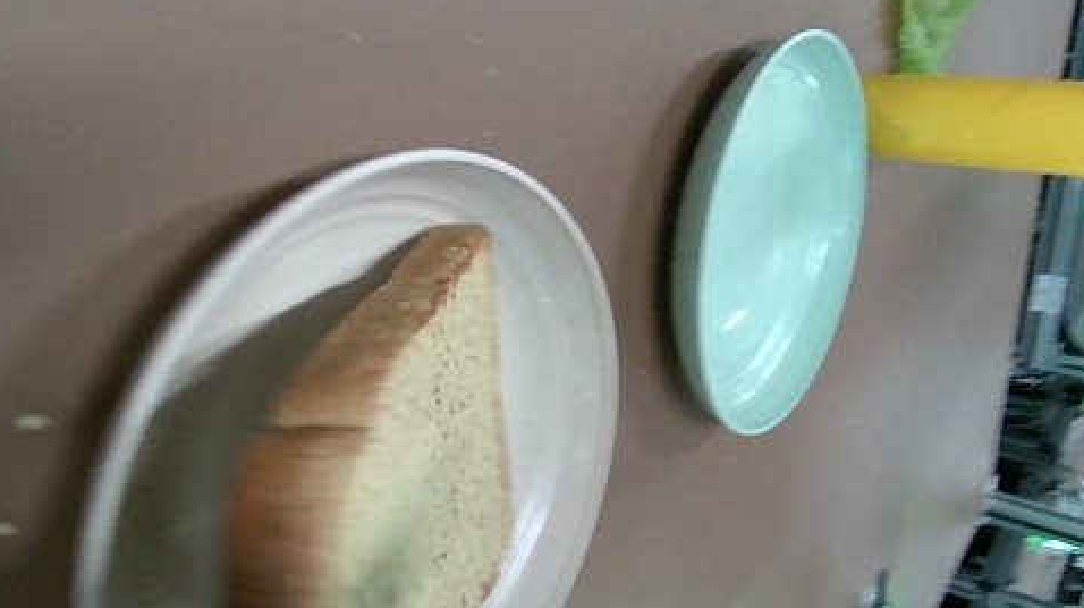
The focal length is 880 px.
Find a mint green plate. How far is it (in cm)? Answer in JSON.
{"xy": [776, 232], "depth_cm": 47.2}
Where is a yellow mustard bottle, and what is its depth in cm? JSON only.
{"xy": [996, 121], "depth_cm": 47.5}
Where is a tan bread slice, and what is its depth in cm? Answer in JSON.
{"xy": [370, 570], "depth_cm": 18.5}
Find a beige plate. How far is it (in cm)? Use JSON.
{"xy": [559, 309], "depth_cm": 30.9}
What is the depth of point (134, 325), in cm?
20.2
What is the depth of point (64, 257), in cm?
18.6
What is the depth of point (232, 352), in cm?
21.2
